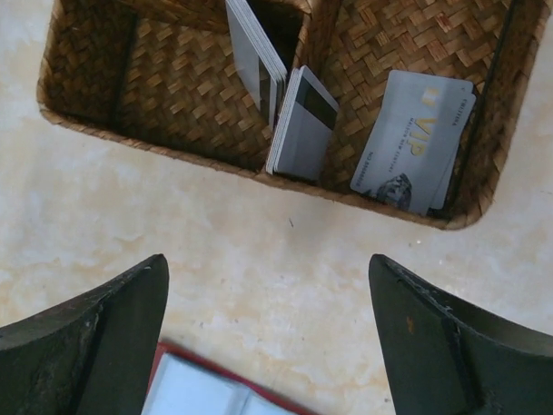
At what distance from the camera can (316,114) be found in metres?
0.223

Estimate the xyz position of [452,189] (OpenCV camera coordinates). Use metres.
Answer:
(0.113, -0.012, 0.250)

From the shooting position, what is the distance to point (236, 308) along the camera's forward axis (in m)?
0.291

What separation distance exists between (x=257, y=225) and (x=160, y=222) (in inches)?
3.02

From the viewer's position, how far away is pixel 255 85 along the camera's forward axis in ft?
0.796

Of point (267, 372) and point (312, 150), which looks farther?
point (267, 372)

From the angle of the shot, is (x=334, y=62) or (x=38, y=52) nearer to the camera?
(x=334, y=62)

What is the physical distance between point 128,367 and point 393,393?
0.078 meters

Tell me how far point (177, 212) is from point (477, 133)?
212mm

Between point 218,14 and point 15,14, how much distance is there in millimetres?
196

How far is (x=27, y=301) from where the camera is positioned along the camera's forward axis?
0.329 metres

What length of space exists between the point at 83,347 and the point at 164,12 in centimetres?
25.6

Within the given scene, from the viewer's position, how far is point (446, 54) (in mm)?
250

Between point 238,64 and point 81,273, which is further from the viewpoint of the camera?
point 81,273

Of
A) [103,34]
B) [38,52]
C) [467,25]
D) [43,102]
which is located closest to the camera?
[43,102]

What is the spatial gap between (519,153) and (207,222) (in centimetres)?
21.7

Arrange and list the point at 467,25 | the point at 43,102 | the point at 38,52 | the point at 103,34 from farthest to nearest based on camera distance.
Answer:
1. the point at 38,52
2. the point at 103,34
3. the point at 467,25
4. the point at 43,102

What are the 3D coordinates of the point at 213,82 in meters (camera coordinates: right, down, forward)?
(-0.045, -0.091, 0.285)

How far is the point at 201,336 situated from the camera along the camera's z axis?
29.8cm

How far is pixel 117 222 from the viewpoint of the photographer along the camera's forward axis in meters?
0.309

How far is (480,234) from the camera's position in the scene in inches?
10.05

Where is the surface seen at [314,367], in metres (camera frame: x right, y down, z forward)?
(0.027, 0.115, 0.281)

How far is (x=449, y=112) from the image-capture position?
0.812ft
